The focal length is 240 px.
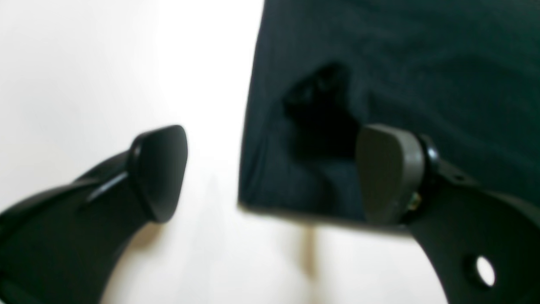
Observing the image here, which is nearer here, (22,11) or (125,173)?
(125,173)

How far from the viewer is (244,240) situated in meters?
0.145

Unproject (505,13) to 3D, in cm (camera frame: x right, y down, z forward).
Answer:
(21.5, -12.6, 20.7)

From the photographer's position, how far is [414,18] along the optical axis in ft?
0.623

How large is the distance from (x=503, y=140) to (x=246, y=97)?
21.3cm

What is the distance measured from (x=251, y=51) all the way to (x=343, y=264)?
0.513 ft

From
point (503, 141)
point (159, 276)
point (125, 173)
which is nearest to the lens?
point (125, 173)

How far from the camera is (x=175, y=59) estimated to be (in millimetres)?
154

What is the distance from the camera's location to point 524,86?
199 millimetres

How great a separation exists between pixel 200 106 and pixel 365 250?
145 mm

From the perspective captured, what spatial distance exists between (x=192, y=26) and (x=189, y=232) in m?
0.133

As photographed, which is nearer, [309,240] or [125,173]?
[125,173]

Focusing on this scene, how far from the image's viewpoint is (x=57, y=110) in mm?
139

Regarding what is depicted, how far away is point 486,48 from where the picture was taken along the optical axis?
19.8 cm

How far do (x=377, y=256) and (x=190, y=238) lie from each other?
0.123 m

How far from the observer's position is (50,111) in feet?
0.453

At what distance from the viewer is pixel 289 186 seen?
0.154m

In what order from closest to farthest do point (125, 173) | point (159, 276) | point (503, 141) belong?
point (125, 173)
point (159, 276)
point (503, 141)

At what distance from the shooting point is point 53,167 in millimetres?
134

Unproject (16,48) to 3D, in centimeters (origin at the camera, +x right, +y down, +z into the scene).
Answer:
(-15.2, -6.2, 14.1)

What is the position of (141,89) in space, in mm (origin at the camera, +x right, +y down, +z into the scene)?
(-80, -39, 148)

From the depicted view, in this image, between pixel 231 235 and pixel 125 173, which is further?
pixel 231 235

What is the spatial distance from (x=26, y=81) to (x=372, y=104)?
0.223 m
